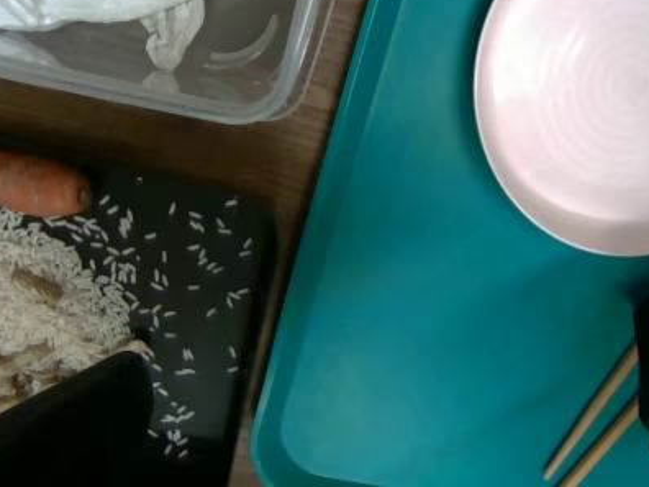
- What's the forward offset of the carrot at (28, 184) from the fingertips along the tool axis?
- around 14.9 cm
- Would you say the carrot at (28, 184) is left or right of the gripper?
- left
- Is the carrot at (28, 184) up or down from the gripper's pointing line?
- down
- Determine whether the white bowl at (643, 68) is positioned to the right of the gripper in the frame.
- yes
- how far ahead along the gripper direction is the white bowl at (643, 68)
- around 22.2 cm
